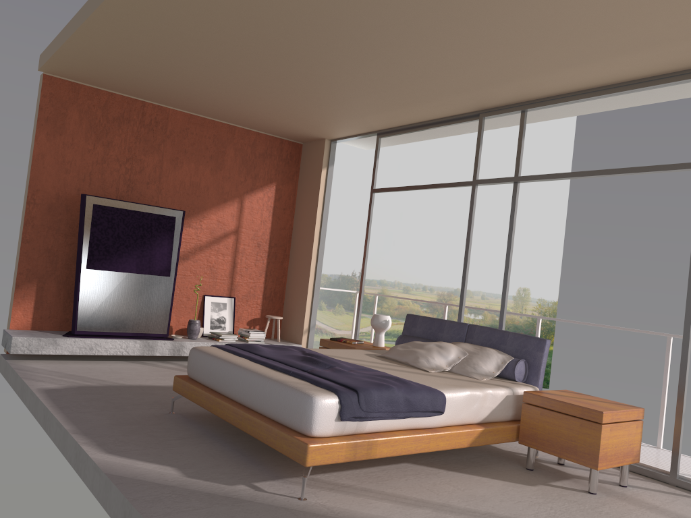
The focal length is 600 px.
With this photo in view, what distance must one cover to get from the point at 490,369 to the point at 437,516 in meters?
1.79

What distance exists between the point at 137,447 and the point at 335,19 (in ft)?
10.9

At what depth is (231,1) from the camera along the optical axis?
436 cm

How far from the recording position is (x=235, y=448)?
412 centimetres

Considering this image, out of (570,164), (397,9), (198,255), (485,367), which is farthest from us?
(570,164)

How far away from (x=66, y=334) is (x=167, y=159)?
2450 millimetres

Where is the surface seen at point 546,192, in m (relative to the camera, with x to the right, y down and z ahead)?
(8.43, -2.78, 25.05)

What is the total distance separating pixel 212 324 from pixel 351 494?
487cm

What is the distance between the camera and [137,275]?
275 inches

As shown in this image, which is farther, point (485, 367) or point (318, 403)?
point (485, 367)

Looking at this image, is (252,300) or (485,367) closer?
(485,367)

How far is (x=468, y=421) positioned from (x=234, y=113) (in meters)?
5.01

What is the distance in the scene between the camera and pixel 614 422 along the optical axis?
13.4 ft

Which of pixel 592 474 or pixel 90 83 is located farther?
pixel 90 83

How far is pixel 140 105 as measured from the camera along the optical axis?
7.36 meters

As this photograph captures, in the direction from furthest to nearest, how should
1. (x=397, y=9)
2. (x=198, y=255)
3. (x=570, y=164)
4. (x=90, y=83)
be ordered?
(x=570, y=164)
(x=198, y=255)
(x=90, y=83)
(x=397, y=9)

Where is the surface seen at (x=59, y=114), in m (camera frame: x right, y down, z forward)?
(-3.26, -1.64, 6.81)

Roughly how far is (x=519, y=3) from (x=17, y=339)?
5.61m

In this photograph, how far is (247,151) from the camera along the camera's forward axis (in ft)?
27.1

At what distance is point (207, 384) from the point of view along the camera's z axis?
4.49 metres

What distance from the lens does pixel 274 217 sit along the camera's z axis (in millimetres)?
8576

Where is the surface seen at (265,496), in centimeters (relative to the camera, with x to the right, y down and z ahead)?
(-44, 131, 330)

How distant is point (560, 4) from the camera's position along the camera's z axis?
152 inches
